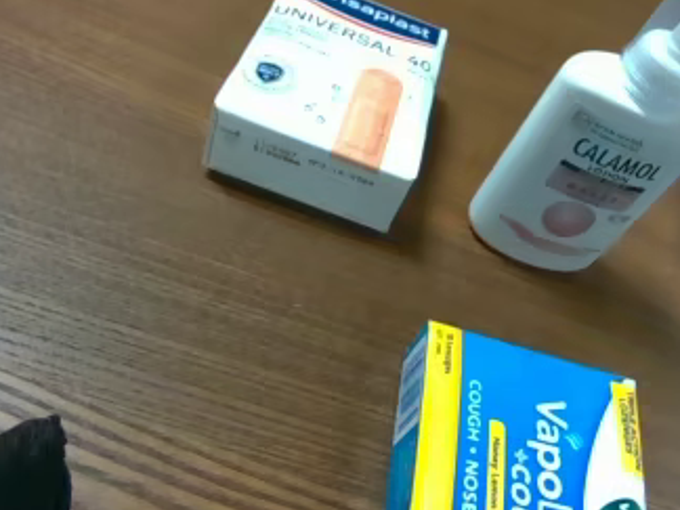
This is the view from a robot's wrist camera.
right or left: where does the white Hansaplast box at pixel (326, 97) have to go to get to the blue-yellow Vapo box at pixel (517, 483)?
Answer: right
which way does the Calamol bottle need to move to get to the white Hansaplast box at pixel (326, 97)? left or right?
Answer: left
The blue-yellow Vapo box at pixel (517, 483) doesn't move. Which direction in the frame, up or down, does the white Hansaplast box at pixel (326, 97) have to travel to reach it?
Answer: down
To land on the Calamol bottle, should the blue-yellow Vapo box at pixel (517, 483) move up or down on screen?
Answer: up
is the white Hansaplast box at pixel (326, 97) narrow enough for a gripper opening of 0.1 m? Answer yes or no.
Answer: Yes.
